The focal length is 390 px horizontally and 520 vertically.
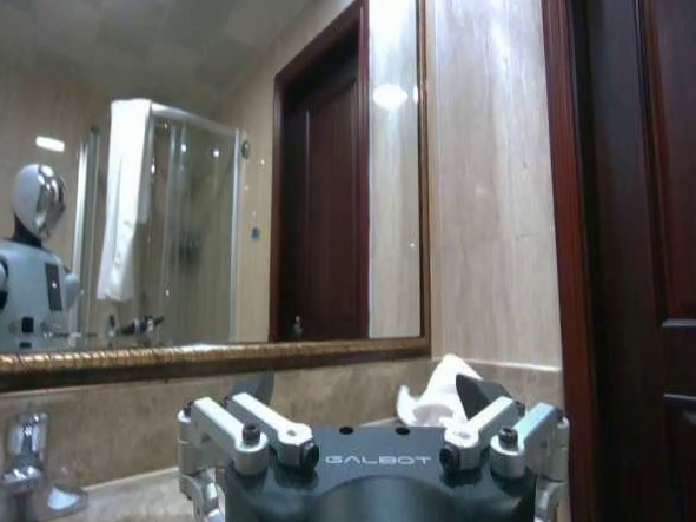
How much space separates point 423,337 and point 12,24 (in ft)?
8.08

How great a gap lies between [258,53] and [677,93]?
206.0 centimetres

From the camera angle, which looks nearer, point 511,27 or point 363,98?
point 511,27

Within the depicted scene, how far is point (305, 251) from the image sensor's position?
207.1 cm

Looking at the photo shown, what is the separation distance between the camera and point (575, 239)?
3.303ft

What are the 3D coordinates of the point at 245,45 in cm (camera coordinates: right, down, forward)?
(-61.3, -96.2, 228.9)

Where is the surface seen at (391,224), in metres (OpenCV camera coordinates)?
(0.167, -0.106, 1.512)

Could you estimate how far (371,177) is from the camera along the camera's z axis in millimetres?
1609

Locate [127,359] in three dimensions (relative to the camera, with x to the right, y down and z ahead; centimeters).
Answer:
(-38.9, 13.1, 67.9)

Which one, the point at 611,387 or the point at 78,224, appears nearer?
the point at 611,387

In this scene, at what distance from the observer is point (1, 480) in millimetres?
567

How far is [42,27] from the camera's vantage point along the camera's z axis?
207.9 cm

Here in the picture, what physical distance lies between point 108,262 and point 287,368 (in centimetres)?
159.3

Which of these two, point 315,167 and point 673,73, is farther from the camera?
point 315,167

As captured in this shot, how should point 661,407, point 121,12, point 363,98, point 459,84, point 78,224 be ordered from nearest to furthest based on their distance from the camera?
point 661,407 < point 459,84 < point 363,98 < point 121,12 < point 78,224

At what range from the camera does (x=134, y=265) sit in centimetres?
208.3

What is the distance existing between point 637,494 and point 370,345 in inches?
27.97

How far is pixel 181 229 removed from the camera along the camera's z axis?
7.781ft

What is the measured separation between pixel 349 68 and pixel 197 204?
120.1cm

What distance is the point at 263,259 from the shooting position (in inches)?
87.07

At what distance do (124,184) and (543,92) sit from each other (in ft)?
6.65

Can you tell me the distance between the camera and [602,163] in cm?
107.3

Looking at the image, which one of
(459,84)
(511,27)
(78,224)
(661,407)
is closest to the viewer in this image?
(661,407)
